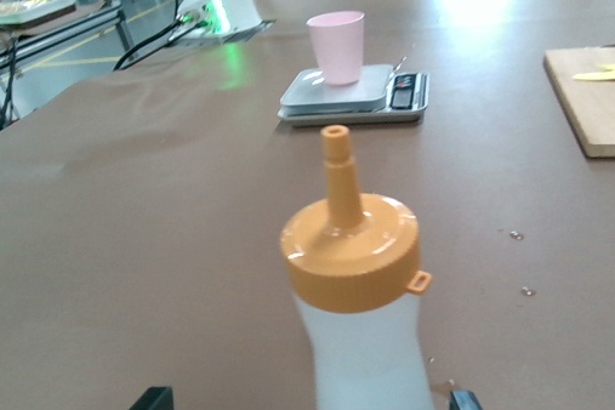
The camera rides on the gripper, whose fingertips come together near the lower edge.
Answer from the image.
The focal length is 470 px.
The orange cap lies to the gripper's right.
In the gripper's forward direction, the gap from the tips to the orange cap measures 0.008 meters.
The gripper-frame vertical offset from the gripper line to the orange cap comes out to 0.052 meters up.
